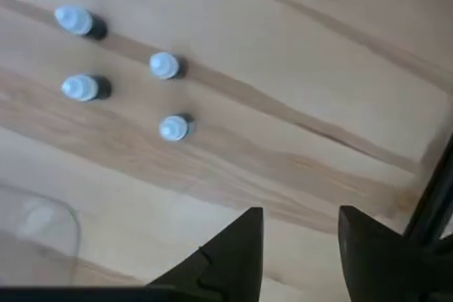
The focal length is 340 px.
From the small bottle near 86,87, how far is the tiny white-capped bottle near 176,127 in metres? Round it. approx. 0.07m
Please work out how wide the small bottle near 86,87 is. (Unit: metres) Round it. approx. 0.02m
